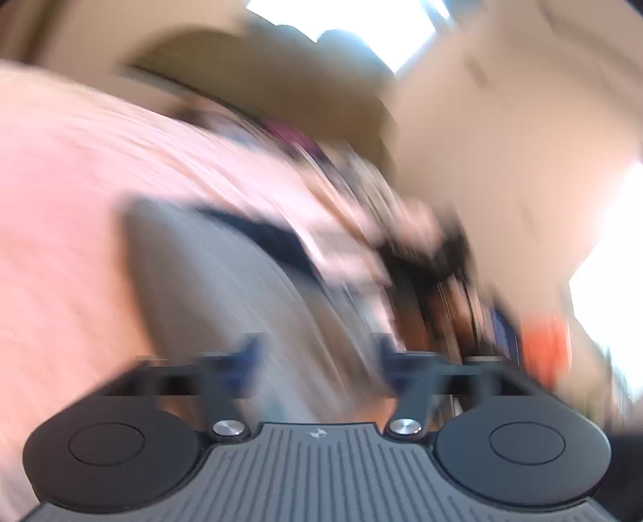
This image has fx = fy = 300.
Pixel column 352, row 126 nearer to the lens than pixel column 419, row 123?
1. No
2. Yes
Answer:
2. Yes
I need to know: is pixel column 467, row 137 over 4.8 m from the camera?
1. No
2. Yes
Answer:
1. No
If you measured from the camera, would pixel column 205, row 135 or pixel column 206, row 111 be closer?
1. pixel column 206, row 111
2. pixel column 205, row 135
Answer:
2. pixel column 205, row 135
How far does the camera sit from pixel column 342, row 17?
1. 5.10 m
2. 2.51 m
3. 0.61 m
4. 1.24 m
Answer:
4. 1.24 m
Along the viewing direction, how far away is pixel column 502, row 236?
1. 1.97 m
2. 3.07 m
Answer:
1. 1.97 m
